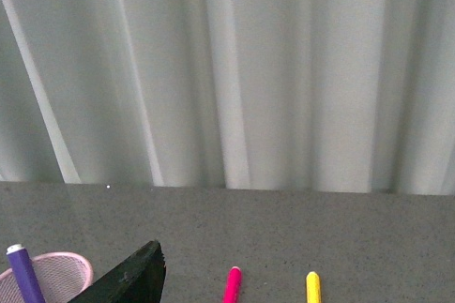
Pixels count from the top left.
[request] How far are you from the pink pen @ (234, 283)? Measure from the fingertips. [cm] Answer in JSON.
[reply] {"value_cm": 37}
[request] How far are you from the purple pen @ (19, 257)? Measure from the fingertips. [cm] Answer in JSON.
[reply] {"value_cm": 35}
